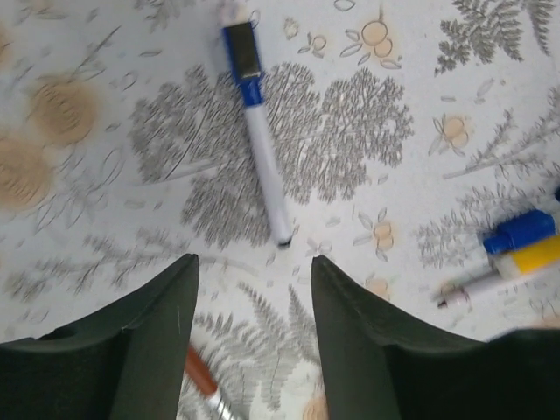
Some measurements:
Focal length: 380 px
In this image, is the surface at (133, 177) over 4 in away from the camera? Return a boolean.
True

Please tell me the depth of the surface at (182, 262) as seen from the camera.
5.1 in

How much more depth does the surface at (280, 258) have than the surface at (318, 269)?
3.0 in

Which of these two is further from the camera: the surface at (258, 313), the surface at (108, 169)?
The surface at (258, 313)

